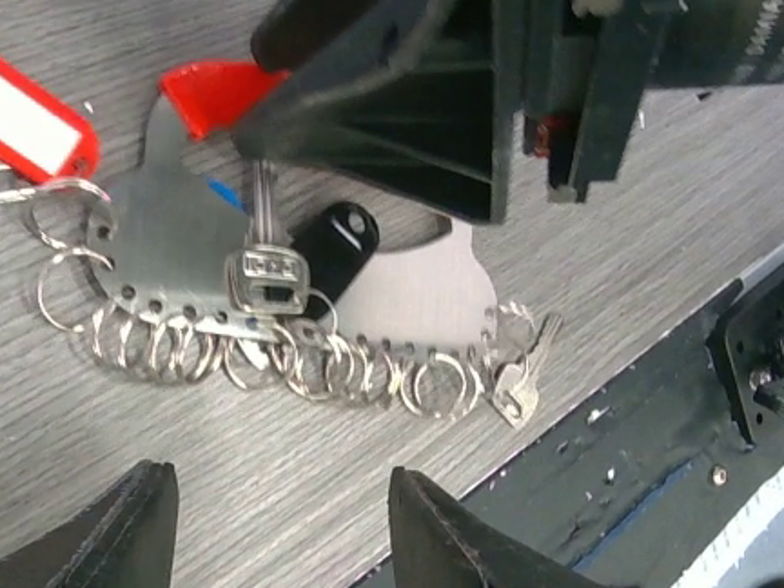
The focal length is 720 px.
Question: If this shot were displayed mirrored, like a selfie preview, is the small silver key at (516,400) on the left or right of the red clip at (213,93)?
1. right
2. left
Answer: 2. left

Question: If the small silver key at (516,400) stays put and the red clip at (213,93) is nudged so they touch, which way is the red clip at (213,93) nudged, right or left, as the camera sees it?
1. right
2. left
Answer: 1. right

